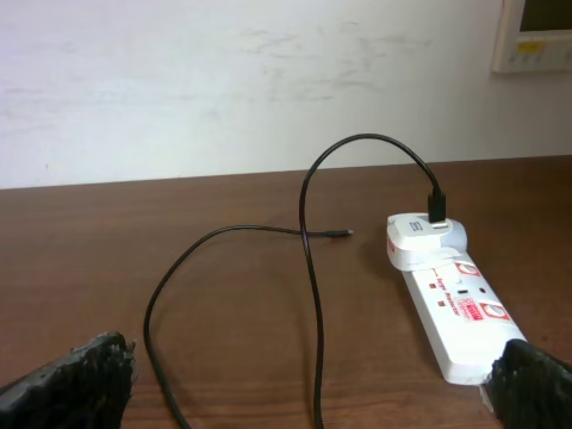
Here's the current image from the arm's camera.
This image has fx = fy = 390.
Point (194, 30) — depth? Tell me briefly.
The depth is 52.9 centimetres.

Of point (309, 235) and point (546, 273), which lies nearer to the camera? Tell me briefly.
Point (546, 273), I think.

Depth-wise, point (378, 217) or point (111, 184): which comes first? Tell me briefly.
Point (378, 217) is nearer the lens.

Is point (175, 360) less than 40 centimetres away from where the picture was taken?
yes

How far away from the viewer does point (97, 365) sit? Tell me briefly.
Approximately 8.4 centimetres.

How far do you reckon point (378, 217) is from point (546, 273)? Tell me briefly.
Best guess: 19.3 centimetres.

